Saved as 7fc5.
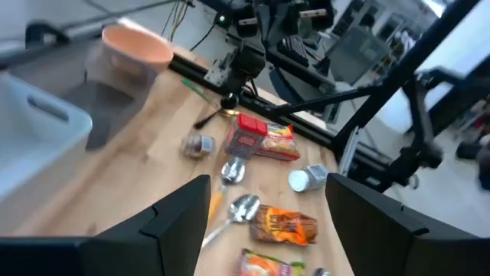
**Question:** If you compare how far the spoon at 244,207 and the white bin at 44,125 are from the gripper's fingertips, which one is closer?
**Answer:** spoon

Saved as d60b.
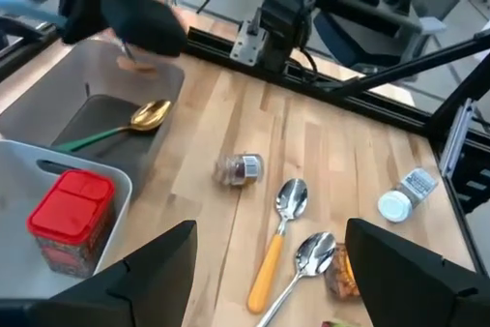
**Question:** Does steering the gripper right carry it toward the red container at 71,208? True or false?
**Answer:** False

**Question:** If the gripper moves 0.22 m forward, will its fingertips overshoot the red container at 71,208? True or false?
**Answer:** True

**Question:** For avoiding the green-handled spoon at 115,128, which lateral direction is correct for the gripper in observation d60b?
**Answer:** right

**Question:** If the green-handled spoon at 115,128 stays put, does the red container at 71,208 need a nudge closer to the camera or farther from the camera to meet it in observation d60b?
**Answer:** farther

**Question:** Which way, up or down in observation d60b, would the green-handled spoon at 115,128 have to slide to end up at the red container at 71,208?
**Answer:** down

